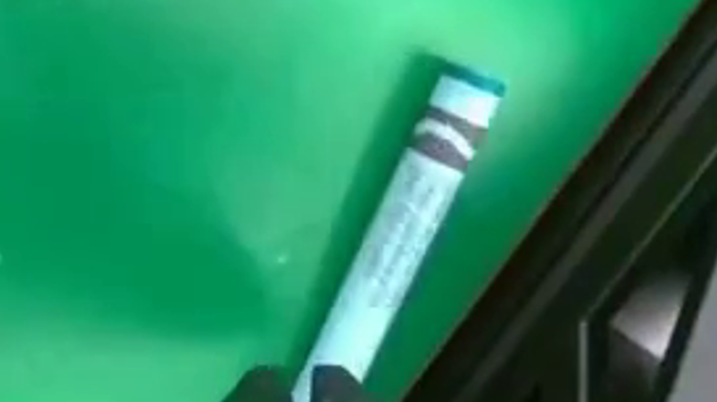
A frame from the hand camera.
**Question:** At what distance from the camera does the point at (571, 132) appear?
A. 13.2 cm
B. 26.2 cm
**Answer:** A

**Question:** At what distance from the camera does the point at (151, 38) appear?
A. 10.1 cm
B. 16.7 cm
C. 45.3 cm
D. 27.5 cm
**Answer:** A

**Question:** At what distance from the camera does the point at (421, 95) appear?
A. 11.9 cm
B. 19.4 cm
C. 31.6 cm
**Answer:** A

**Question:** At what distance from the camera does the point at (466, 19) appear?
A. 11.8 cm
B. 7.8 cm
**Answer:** A

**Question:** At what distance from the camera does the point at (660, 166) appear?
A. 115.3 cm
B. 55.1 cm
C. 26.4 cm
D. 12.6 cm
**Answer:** D

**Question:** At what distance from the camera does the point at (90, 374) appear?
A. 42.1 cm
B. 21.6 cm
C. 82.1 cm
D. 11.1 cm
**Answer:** D

